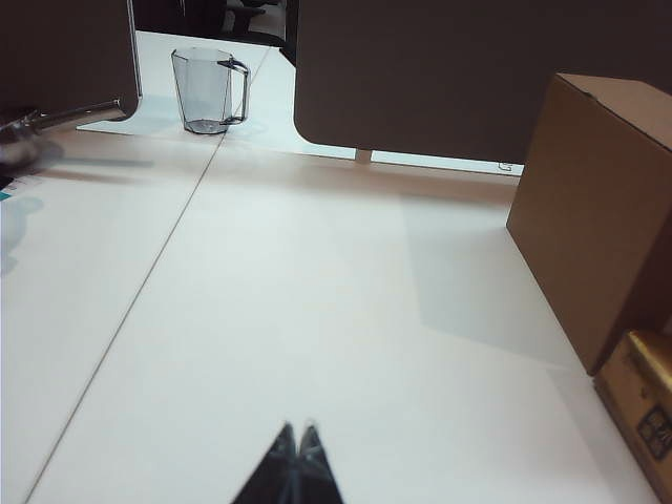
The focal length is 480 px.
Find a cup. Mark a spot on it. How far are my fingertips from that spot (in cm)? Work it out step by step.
Where the fingertips would meet: at (298, 444), depth ~ 9.5 cm
Cup: at (202, 68), depth ~ 63.7 cm
Forward = object depth - fingertip depth = 63.7 - 9.5 = 54.2 cm
Right of the fingertips ~ -18.1 cm
Down from the fingertips ~ -28.3 cm
Straight-line distance = sqrt(forward**2 + right**2 + down**2) = sqrt(54.2**2 + (-18.1)**2 + (-28.3)**2) = 63.8 cm
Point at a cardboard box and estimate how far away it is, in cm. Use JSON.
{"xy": [589, 225], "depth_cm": 38.1}
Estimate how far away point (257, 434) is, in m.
0.291
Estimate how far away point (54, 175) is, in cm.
53.8
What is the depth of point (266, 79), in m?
0.999
